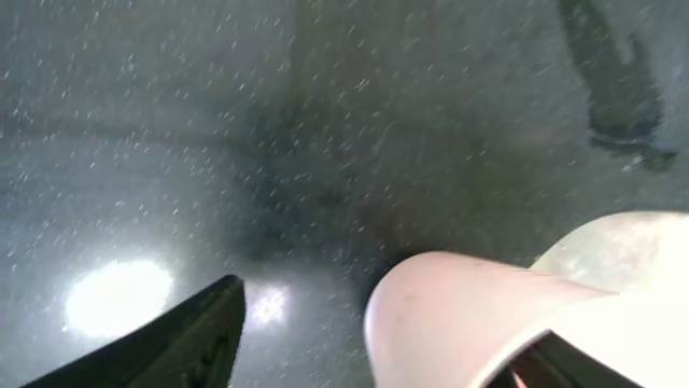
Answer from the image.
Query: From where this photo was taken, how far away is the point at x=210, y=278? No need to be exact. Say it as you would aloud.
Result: Fourteen centimetres.
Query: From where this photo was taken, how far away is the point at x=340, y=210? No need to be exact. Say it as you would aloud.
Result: Fourteen centimetres.
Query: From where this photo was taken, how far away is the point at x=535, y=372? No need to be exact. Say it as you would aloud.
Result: Six centimetres.
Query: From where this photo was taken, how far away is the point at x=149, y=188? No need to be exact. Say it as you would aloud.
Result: Thirteen centimetres.
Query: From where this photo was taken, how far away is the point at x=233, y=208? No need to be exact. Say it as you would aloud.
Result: Thirteen centimetres.
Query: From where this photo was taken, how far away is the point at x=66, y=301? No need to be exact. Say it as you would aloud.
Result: Twelve centimetres.
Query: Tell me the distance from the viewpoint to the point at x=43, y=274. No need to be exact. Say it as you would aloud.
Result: Twelve centimetres.
